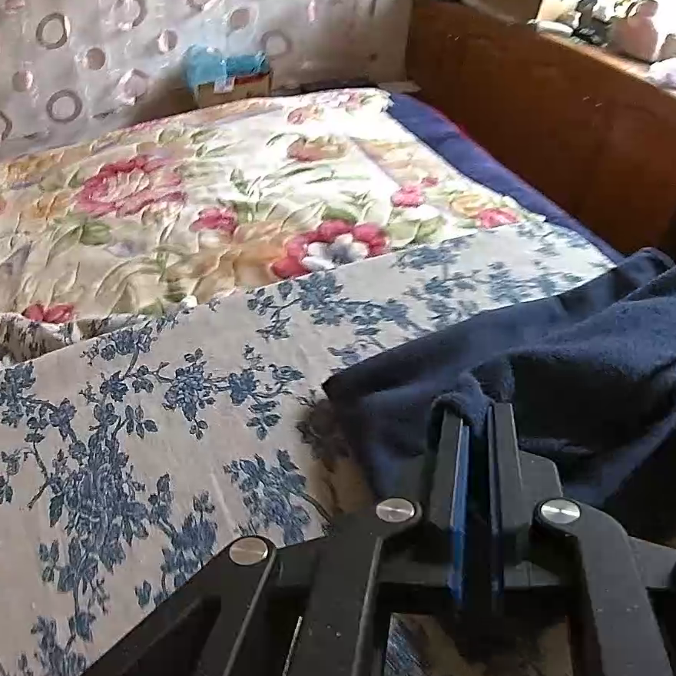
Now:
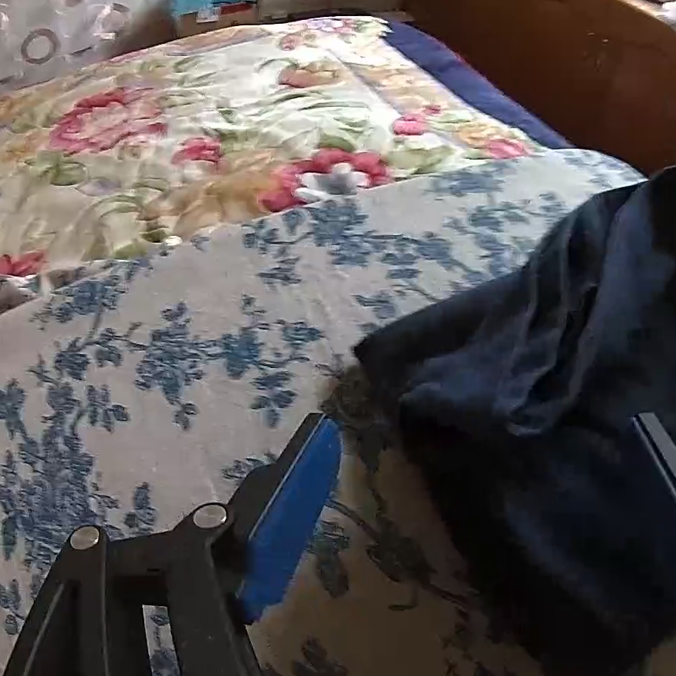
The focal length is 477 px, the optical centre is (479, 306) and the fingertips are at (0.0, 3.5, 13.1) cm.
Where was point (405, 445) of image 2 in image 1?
[357, 455]
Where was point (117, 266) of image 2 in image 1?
[147, 320]
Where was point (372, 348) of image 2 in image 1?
[334, 385]
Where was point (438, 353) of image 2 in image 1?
[383, 389]
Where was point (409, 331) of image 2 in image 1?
[360, 372]
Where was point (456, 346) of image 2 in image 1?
[397, 384]
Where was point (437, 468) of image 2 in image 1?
[376, 471]
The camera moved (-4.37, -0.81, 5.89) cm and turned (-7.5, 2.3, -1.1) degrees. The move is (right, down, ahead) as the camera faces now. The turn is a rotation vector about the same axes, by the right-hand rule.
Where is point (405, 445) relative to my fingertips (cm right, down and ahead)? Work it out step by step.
Same point in image 1: (357, 455)
Lens distortion: too large to triangulate
Estimated depth: about 16.8 cm
Right of the camera: about -2.7 cm
Down from the camera: about 5.1 cm
From the fingertips = (right, down, depth) - fingertips = (-2.7, 5.1, 16.8) - (0.0, 3.5, 13.1) = (-2.7, 1.6, 3.7) cm
Between the fingers? no
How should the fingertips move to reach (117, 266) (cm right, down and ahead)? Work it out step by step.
Same point in image 1: (147, 320)
Lens distortion: too large to triangulate
Estimated depth: about 18.2 cm
Right of the camera: about -17.6 cm
Down from the camera: about -1.9 cm
From the fingertips = (right, down, depth) - fingertips = (-17.6, -1.9, 18.2) - (0.0, 3.5, 13.1) = (-17.6, -5.4, 5.1) cm
Between the fingers? no
